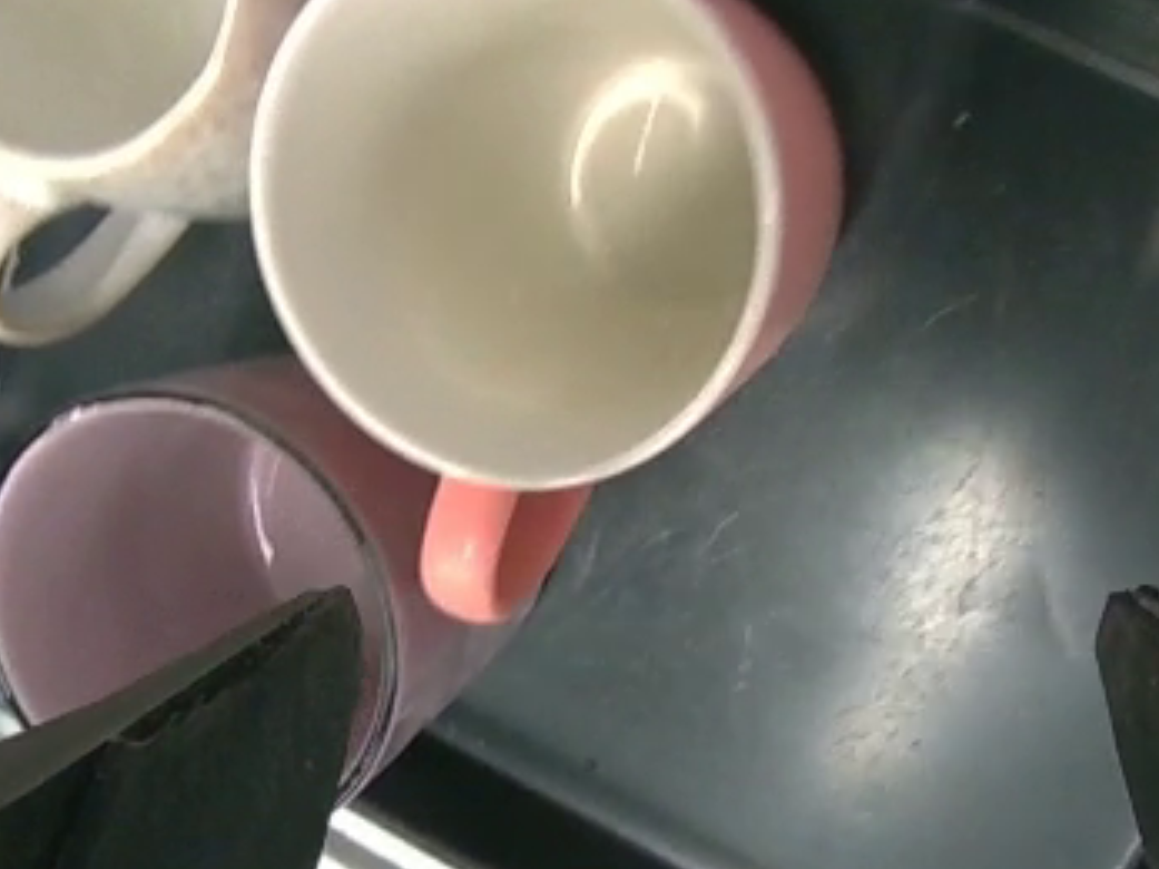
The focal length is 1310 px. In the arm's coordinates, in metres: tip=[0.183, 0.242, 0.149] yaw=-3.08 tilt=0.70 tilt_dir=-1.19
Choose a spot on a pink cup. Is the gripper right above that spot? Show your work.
Pink cup: pixel (529, 188)
Spot straight below the gripper: (907, 400)
Error right in the picture ≈ -0.074 m
Error up in the picture ≈ 0.046 m
Picture right, in the arm's axes = (cos(yaw), sin(yaw)) = (cos(-3.08), sin(-3.08)) = (-0.998, -0.062)
Picture up, in the arm's axes = (-sin(yaw), cos(yaw)) = (0.062, -0.998)
Move = error right × picture right + error up × picture up = -0.074 × (-0.998, -0.062) + 0.046 × (0.062, -0.998) = (0.077, -0.041) m
New position = tip + move = (0.183, 0.242) + (0.077, -0.041) = (0.260, 0.201) m
Length of the move = √(0.077² + (-0.041)²) = 0.087 m
Lined up (within 0.02 m)? 0.087 ≥ 0.02, so no
